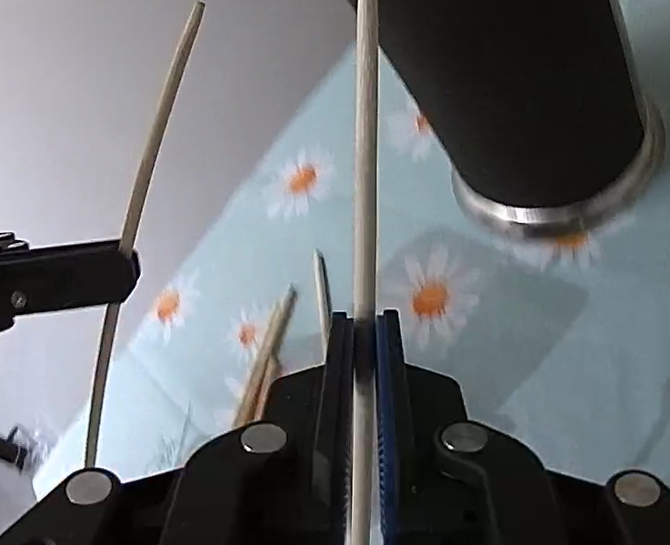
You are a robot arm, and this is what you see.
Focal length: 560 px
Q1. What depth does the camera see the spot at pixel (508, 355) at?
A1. ~237 mm

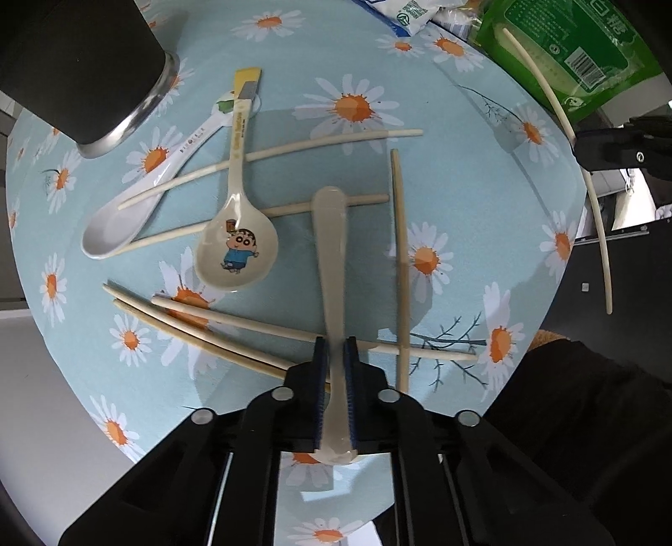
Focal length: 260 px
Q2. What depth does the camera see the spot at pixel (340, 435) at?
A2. ~118 mm

